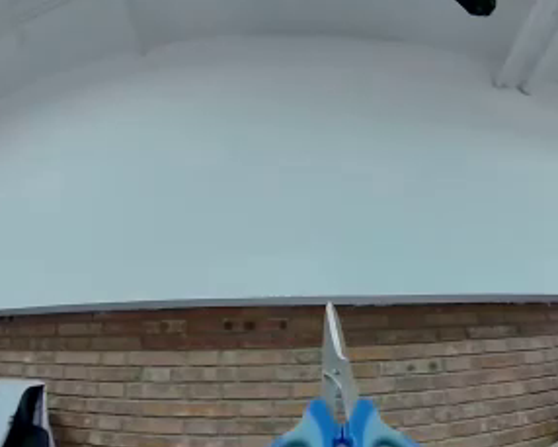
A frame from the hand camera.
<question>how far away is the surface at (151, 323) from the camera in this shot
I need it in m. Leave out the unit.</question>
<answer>1.086</answer>
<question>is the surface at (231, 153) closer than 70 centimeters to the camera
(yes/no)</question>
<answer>no</answer>
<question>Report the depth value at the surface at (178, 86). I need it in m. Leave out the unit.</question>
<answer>1.599</answer>
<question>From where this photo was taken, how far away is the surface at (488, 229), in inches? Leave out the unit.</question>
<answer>37.8</answer>
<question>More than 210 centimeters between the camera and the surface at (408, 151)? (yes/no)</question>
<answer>no</answer>
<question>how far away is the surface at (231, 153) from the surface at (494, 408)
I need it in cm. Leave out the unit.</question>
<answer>145.0</answer>
